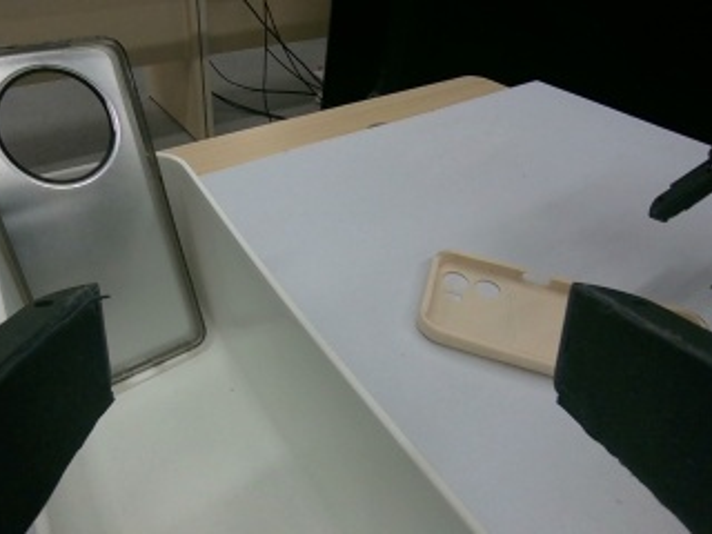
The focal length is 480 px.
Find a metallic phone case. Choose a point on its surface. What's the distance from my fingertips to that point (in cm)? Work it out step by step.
Where the fingertips would meet: pixel (337, 295), depth ≈ 11.2 cm
Metallic phone case: pixel (85, 228), depth ≈ 23.4 cm
Ahead = object depth - fingertip depth = 23.4 - 11.2 = 12.2 cm
Right of the fingertips ≈ -11.1 cm
Down from the fingertips ≈ -2.6 cm
Straight-line distance = √(ahead² + right² + down²) = √(12.2² + (-11.1)² + (-2.6)²) = 16.7 cm
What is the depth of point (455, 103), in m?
0.620
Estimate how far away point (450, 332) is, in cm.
28.1
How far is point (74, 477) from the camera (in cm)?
21.3
